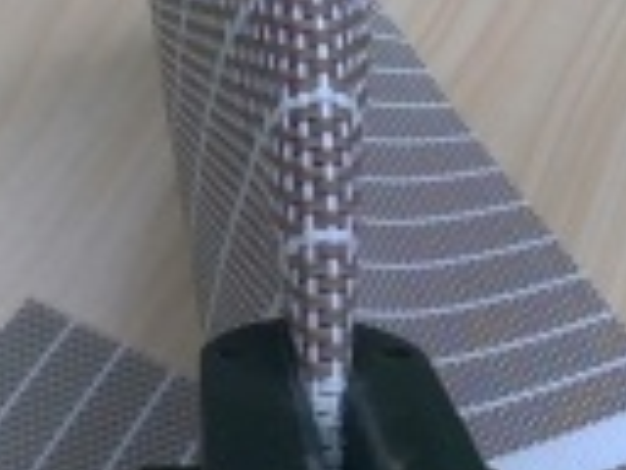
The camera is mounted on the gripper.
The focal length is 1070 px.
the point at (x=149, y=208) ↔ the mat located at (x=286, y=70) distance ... 16 cm
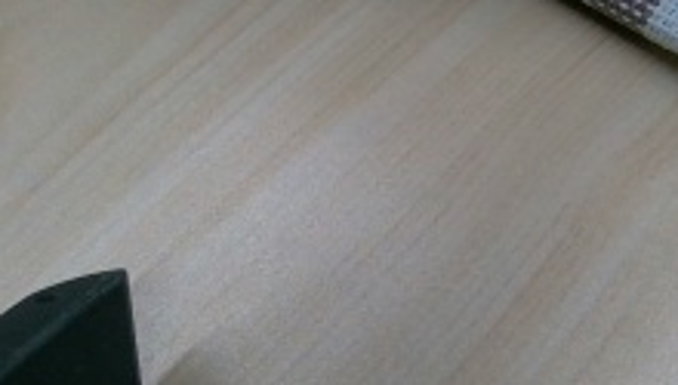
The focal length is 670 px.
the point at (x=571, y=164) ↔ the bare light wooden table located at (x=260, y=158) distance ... 5 cm
